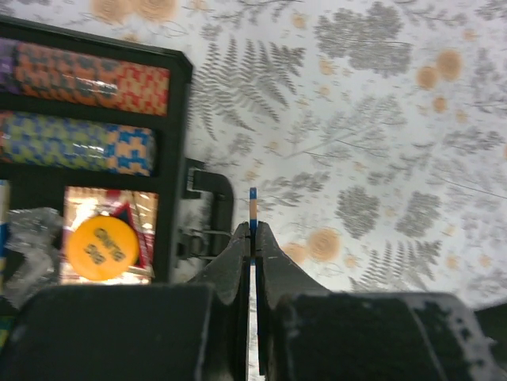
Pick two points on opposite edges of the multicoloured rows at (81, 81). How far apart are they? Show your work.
Physical size ≈ 3.7 cm
Endpoints: (78, 103), (86, 54)
Size in pixels = √((86 − 78)² + (103 − 54)²) = 50 px
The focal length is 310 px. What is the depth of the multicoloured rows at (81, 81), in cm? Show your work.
Depth = focal length × physical size ÷ size in pixels = 310 × 3.7 ÷ 50 = 22.9 cm
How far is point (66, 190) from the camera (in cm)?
23.3
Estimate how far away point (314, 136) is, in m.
0.353
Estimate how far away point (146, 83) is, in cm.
24.0
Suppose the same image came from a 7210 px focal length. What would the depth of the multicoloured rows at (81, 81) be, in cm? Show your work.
Depth = focal length × physical size ÷ size in pixels = 7210 × 3.7 ÷ 50 = 533.5 cm
